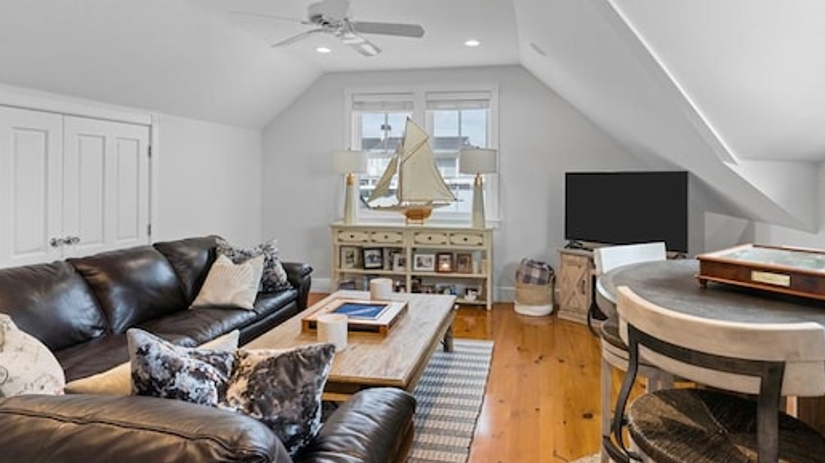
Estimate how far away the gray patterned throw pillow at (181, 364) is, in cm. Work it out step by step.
Endpoints: (127, 346), (233, 369)
Physical size: about 25.5 cm
Size in pixels = sqrt((233 - 127)^2 + (369 - 346)^2) = 108 px
Focal length: about 480 px
Depth = focal length * physical size / size in pixels = 480 * 25.5 / 108 = 113.3 cm
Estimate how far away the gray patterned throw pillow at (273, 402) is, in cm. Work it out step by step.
Endpoints: (220, 403), (323, 403)
Physical size: about 25.9 cm
Size in pixels = 323 - 220 = 103 px
Depth = focal length * physical size / size in pixels = 480 * 25.9 / 103 = 120.7 cm
